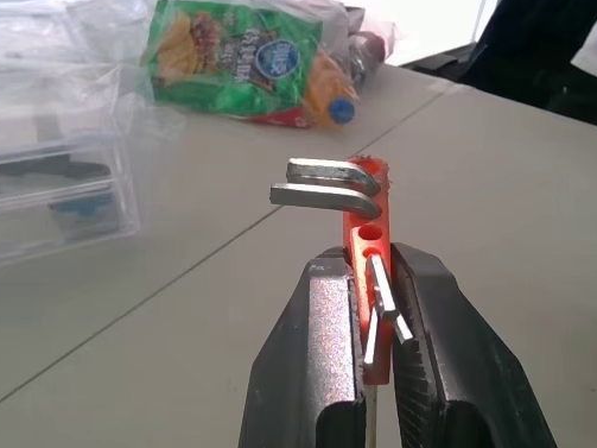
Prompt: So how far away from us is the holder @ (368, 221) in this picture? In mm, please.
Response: 90 mm

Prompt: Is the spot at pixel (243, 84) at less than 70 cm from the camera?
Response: Yes

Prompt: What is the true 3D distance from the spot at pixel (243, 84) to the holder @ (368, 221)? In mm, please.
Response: 467 mm

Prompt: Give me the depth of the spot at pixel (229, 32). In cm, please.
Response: 54.5 cm

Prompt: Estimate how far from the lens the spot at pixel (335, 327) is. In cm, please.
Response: 6.5 cm

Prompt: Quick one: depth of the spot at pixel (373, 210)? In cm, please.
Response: 8.8 cm

